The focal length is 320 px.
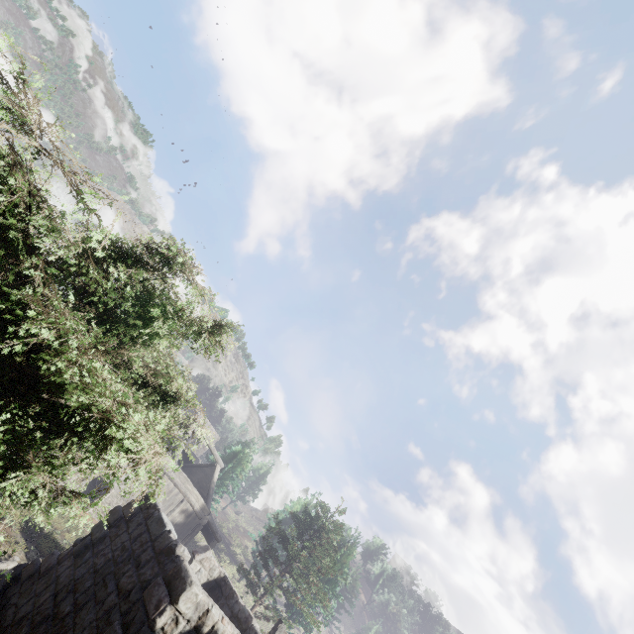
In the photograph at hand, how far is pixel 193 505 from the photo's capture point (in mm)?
22141

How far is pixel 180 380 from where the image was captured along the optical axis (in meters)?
7.30

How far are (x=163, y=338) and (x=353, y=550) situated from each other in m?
31.7

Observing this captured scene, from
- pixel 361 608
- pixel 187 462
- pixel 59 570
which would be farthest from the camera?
pixel 361 608

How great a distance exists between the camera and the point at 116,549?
302 inches

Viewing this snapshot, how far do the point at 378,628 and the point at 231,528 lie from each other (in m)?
28.1

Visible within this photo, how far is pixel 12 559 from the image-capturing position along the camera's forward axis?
10.8 meters

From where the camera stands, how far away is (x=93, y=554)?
784 centimetres

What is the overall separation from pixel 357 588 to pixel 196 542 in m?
25.6

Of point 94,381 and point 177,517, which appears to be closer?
point 94,381

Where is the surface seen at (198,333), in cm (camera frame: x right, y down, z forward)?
(-253, 35, 676)

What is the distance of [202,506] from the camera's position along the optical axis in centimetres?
2256

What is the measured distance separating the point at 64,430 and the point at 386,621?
299 ft

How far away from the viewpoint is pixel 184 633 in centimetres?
596

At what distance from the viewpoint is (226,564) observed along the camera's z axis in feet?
111

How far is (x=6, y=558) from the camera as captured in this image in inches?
423

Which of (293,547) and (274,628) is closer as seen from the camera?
(274,628)

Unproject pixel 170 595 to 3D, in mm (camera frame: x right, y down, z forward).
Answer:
(-2742, 5233, 5949)

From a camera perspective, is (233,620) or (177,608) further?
(233,620)

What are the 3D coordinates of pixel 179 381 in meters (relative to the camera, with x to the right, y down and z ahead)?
(-3.15, 1.49, 7.27)

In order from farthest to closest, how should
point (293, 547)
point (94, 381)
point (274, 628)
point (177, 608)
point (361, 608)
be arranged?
1. point (361, 608)
2. point (293, 547)
3. point (274, 628)
4. point (177, 608)
5. point (94, 381)

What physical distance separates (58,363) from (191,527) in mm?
23793

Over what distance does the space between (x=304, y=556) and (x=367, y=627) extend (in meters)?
47.2
